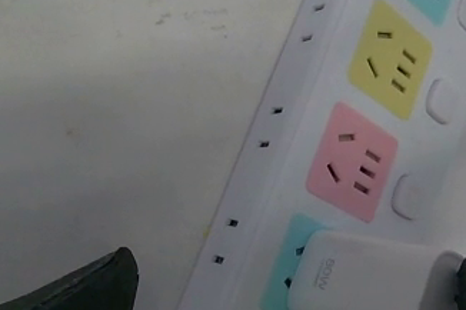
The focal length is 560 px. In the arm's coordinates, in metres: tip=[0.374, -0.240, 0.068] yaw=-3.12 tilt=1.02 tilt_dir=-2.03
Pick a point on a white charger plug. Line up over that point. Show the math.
White charger plug: pixel (379, 292)
Going straight down, the gripper lands at: (236, 256)
Offset right in the image ≈ 0.021 m
Offset up in the image ≈ -0.006 m
Image right, in the arm's axes = (cos(yaw), sin(yaw)) = (cos(-3.12), sin(-3.12)) = (-1.000, -0.022)
Image up, in the arm's axes = (-sin(yaw), cos(yaw)) = (0.022, -1.000)
Move = offset right * image right + offset up * image up = 0.021 * (-1.000, -0.022) + (-0.006) * (0.022, -1.000) = (-0.021, 0.006) m
Goal = tip + move = (0.374, -0.240) + (-0.021, 0.006) = (0.353, -0.234) m
Distance to move = sqrt((-0.021)^2 + 0.006^2) = 0.022 m
Lined up before the move (within 0.02 m)? 0.022 >= 0.02, so no
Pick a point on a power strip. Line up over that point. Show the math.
Power strip: pixel (360, 119)
Going straight down, the gripper lands at: (236, 256)
Offset right in the image ≈ 0.047 m
Offset up in the image ≈ 0.046 m
Image right, in the arm's axes = (cos(yaw), sin(yaw)) = (cos(-3.12), sin(-3.12)) = (-1.000, -0.022)
Image up, in the arm's axes = (-sin(yaw), cos(yaw)) = (0.022, -1.000)
Move = offset right * image right + offset up * image up = 0.047 * (-1.000, -0.022) + 0.046 * (0.022, -1.000) = (-0.046, -0.047) m
Goal = tip + move = (0.374, -0.240) + (-0.046, -0.047) = (0.328, -0.287) m
Distance to move = sqrt((-0.046)^2 + (-0.047)^2) = 0.066 m
Lined up before the move (within 0.02 m)? 0.066 >= 0.02, so no
